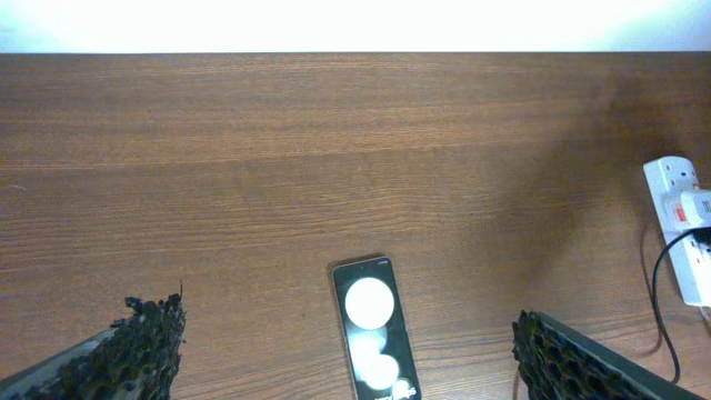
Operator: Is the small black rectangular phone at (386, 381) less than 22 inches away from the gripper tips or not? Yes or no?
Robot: yes
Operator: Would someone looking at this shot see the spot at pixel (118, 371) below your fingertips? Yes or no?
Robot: yes
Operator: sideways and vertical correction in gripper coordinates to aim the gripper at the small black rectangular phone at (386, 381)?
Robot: 1.3 inches to the right, then 11.2 inches down
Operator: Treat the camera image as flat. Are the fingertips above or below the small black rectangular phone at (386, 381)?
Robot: above
